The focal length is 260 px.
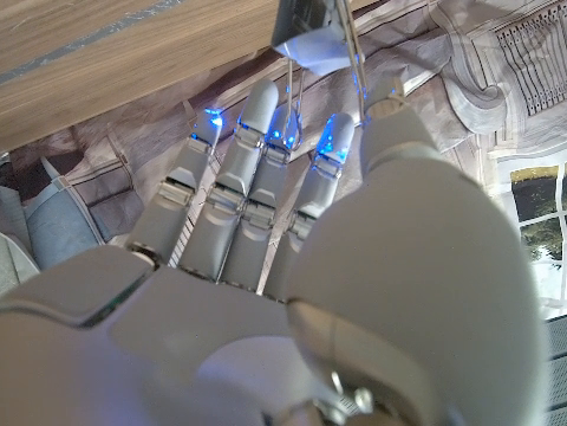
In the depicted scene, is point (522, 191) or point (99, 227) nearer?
point (99, 227)

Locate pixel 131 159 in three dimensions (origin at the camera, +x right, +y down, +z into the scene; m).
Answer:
(-0.338, -0.110, 0.556)

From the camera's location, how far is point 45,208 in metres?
0.561

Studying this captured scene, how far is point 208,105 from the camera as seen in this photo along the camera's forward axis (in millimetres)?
553

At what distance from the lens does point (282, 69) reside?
56.4 cm

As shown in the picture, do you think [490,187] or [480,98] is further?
[490,187]

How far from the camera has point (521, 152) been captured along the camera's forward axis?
645 mm

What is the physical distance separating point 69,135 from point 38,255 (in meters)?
0.263

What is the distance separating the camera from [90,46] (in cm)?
33.4

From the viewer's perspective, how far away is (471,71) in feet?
1.978

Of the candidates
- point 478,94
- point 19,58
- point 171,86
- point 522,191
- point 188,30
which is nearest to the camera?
point 19,58

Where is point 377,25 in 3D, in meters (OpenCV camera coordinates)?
(0.200, -0.376, 0.606)

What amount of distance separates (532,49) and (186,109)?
2.398ft

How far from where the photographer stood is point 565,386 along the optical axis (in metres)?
1.284

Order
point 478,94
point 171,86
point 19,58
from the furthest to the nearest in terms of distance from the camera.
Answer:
1. point 478,94
2. point 171,86
3. point 19,58

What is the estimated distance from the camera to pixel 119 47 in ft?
1.190

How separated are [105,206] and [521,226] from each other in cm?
101.8

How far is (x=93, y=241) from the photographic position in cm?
61.2

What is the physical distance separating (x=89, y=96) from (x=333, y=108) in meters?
0.485

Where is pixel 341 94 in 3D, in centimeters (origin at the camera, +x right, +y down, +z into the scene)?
(12.2, -23.6, 58.9)

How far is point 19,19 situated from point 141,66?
0.194 metres

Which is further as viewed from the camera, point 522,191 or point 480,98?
point 522,191

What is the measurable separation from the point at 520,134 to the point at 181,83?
29.21 inches
